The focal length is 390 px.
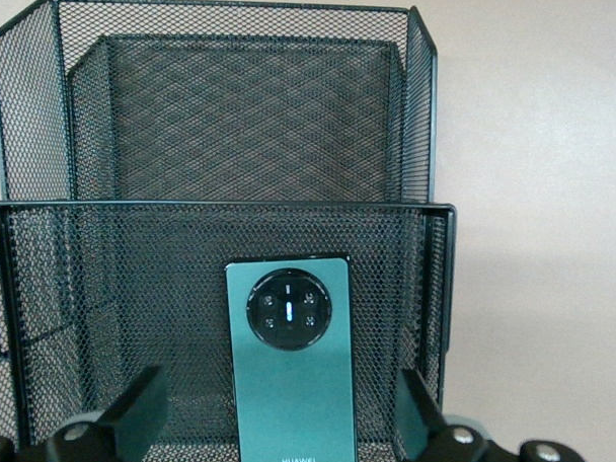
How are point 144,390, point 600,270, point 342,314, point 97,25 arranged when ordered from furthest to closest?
point 600,270, point 97,25, point 342,314, point 144,390

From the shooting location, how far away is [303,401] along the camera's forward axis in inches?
8.82

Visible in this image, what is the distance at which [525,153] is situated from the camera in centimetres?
35.0

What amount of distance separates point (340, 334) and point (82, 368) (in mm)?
208

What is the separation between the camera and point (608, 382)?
37.4 centimetres

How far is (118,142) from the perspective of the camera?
0.338 m

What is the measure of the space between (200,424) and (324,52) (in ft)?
1.120

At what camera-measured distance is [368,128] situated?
0.344 metres

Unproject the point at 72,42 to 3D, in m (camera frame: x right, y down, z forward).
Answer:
(-0.167, -0.134, 0.278)

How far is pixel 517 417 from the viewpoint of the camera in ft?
1.233

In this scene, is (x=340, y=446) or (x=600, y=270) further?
(x=600, y=270)

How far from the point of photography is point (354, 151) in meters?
0.346

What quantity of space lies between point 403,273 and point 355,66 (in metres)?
0.182

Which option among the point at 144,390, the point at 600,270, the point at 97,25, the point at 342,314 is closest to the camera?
the point at 144,390

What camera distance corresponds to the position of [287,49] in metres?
0.333

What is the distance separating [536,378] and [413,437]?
1.054 feet

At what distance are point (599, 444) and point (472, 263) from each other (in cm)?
22.8

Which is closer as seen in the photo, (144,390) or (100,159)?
(144,390)

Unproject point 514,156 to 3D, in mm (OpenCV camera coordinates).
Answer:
(186, -67, 350)

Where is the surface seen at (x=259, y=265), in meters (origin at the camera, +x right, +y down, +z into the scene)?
(-0.027, 0.019, 0.217)

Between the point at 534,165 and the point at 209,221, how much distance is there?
0.296 m

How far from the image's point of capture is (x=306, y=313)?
0.217 metres

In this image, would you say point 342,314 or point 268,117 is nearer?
point 342,314
